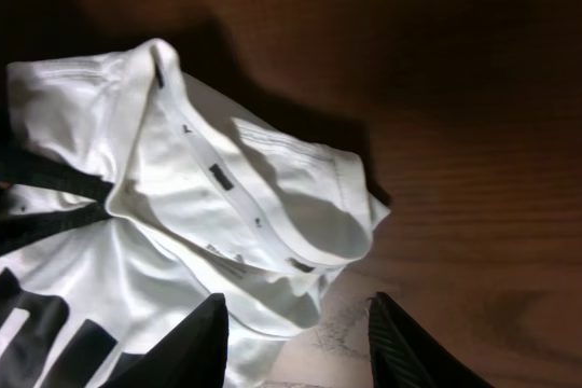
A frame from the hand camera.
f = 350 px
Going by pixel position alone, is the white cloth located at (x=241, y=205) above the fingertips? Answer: yes
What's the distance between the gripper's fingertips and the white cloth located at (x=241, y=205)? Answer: about 9 cm
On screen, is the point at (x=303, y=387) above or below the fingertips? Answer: below
